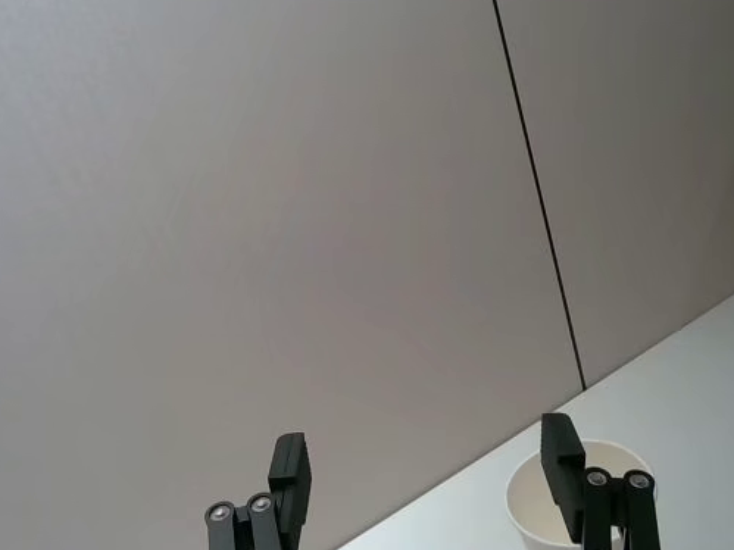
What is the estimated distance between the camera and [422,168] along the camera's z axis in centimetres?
47.7

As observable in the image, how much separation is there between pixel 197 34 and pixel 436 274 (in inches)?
10.31

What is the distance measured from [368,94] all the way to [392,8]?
0.229ft

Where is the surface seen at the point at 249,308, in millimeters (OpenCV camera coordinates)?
(-88, 24, 442)

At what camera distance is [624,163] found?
561 mm

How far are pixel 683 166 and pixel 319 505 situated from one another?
0.50 m

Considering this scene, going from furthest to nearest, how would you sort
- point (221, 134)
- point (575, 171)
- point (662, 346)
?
point (662, 346)
point (575, 171)
point (221, 134)

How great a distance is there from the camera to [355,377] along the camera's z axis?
0.49m

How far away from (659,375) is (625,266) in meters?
0.11

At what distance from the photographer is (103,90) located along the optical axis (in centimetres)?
37.7

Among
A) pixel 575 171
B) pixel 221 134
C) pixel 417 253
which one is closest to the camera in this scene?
pixel 221 134

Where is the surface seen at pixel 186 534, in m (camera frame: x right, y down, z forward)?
(-0.137, 0.197, 0.455)

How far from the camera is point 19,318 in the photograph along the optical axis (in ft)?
1.25

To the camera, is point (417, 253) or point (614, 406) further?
point (614, 406)

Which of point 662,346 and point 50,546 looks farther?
point 662,346

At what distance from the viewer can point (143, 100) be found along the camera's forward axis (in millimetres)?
387

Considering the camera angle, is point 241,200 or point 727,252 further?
point 727,252

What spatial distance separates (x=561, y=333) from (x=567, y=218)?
0.11m

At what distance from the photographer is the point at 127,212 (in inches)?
15.60

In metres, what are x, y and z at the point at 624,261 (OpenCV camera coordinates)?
(0.267, -0.015, 0.585)

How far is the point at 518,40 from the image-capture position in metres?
0.49

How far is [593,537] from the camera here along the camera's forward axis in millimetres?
141

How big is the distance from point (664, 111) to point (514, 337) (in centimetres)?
28.1
